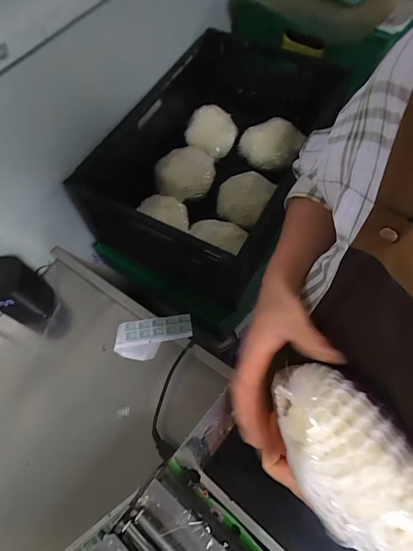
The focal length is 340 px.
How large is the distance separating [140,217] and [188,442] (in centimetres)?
40.1

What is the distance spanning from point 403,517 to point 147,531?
1.190 feet

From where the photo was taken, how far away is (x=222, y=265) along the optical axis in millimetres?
621

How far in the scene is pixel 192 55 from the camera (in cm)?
94.0

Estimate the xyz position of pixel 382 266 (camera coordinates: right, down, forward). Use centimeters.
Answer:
(12.8, -0.7, 24.7)

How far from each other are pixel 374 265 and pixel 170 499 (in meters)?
0.42

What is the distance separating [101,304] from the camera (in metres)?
0.84

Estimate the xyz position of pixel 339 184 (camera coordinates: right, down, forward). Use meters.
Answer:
(0.129, -0.088, 0.332)

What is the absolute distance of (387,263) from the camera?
0.24 meters

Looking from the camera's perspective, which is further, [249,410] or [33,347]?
[33,347]

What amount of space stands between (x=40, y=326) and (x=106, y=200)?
357mm

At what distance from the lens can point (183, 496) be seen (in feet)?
1.56

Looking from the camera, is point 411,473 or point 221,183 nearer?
point 411,473

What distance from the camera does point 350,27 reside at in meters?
0.90

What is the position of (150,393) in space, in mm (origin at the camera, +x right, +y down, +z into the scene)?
(-115, 241, 698)

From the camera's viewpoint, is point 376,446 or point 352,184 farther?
point 352,184

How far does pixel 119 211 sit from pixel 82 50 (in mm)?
324

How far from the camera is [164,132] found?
3.096ft

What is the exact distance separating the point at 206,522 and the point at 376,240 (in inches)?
17.13

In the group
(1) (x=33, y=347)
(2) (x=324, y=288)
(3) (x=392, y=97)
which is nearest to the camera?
(3) (x=392, y=97)

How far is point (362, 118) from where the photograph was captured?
285mm

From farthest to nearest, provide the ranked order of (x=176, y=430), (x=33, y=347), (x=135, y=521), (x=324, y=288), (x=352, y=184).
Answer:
(x=33, y=347) → (x=176, y=430) → (x=135, y=521) → (x=324, y=288) → (x=352, y=184)

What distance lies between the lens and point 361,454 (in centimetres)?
23.8
